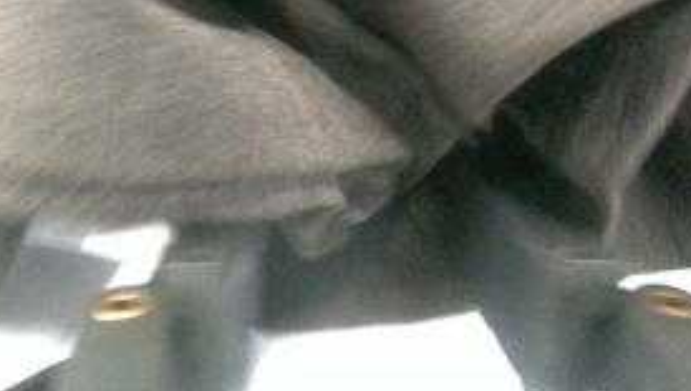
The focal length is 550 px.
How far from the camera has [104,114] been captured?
0.07 meters

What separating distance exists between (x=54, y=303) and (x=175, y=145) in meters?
0.05

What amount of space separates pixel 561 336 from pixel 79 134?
0.07 metres

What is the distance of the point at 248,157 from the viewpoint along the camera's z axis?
0.258ft

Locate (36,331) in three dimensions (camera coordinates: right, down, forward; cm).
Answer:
(-5.9, 2.6, 10.1)

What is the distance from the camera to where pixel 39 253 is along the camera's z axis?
0.370ft

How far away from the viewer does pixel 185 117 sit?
0.253 feet

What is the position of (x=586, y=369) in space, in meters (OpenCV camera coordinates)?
(0.031, 0.023, 0.073)

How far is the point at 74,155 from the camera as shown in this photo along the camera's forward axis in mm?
74

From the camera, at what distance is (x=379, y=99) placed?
89 millimetres

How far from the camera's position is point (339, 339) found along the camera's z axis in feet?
0.39

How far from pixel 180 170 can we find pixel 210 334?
2.3cm

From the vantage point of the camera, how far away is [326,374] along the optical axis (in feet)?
0.39
